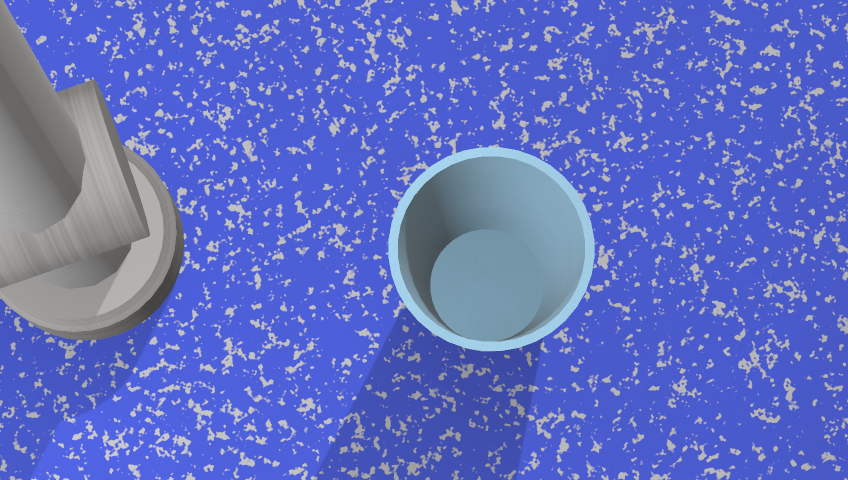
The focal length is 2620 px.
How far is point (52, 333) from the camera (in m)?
0.920
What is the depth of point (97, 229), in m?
0.796
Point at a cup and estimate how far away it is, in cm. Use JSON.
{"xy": [491, 249], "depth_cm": 92.9}
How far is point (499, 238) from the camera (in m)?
0.930
